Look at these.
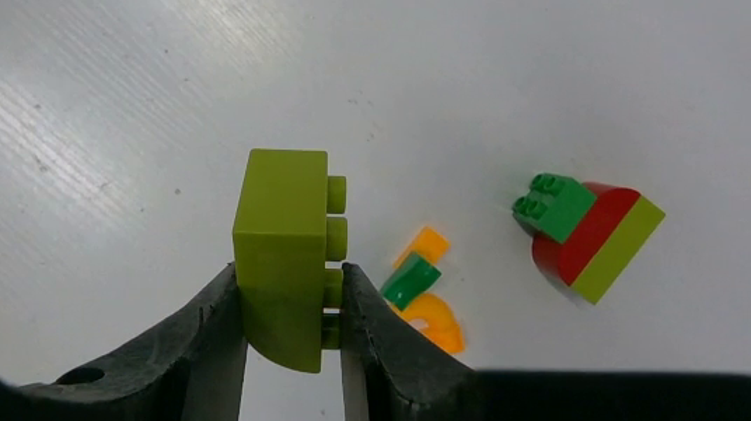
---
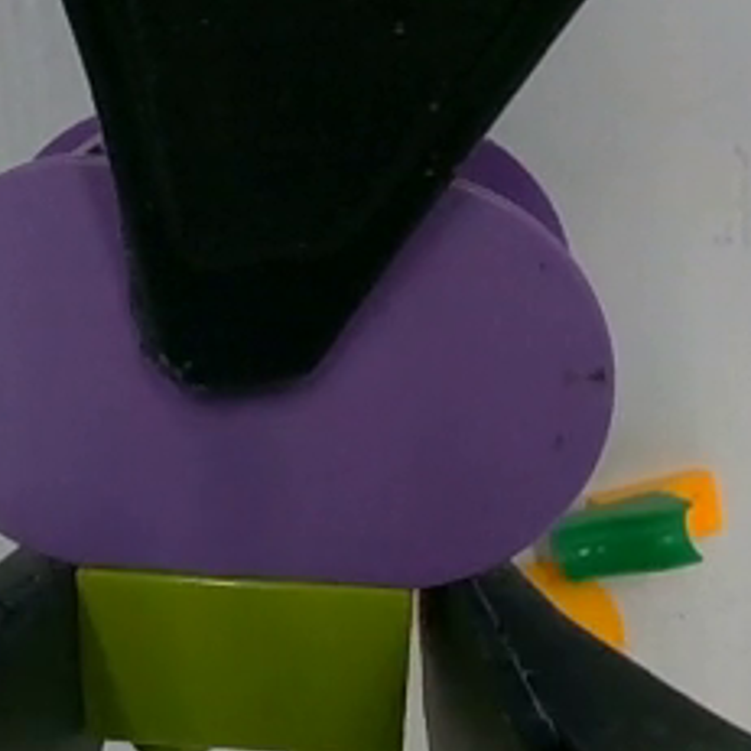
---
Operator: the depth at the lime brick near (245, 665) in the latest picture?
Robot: about 12.0 centimeters
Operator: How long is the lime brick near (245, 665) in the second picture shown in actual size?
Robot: about 3.1 centimeters
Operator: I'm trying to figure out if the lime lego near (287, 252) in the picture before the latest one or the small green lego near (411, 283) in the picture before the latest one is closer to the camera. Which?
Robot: the lime lego
